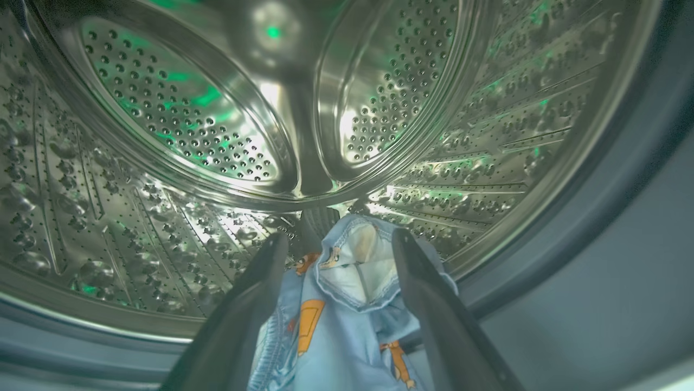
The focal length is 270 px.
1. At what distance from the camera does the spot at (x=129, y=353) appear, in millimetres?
Maybe 157 millimetres.
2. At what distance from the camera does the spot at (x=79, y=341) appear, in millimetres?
Maybe 139 millimetres.
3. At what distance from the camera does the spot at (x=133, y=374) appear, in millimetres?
Maybe 150 millimetres.
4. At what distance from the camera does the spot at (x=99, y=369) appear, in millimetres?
Maybe 139 millimetres.
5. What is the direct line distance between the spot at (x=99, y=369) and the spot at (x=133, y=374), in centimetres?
It's about 2 centimetres.
